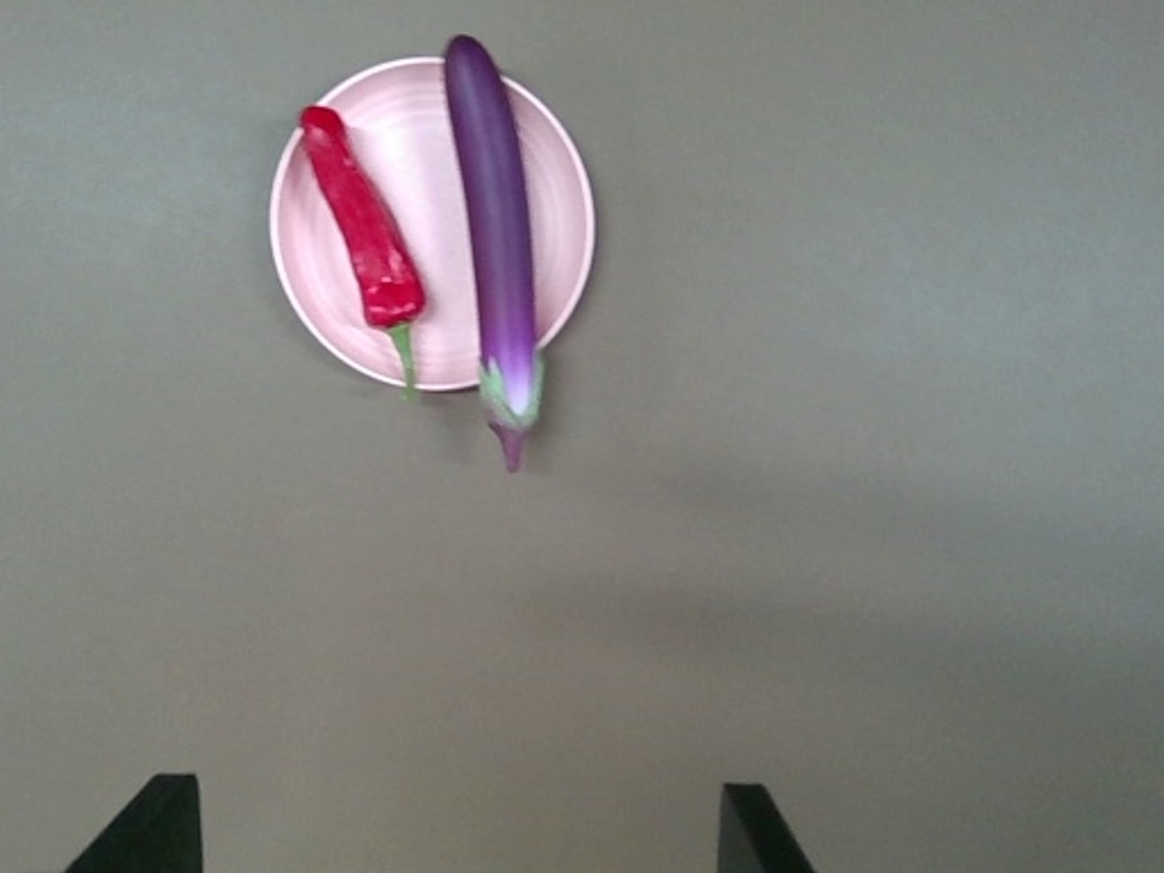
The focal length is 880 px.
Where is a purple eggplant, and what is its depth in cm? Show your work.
Location: (487, 137)
Endpoints: (474, 40), (522, 451)
Apparent span = √((522 - 474)² + (451 - 40)²) = 414 px
Physical span ≈ 23.8 cm
Distance from the camera = focal length · physical span / apparent span = 880 · 23.8 / 414 = 50.6 cm
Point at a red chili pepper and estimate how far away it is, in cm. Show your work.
Location: (385, 273)
Endpoints: (326, 108), (413, 357)
Apparent span = √((413 - 326)² + (357 - 108)²) = 264 px
Physical span ≈ 15.3 cm
Distance from the camera = focal length · physical span / apparent span = 880 · 15.3 / 264 = 51.0 cm
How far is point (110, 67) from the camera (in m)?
0.540
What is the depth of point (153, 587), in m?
0.607
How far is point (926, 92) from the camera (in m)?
0.564
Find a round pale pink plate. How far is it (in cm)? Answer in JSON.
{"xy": [389, 105], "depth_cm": 54.4}
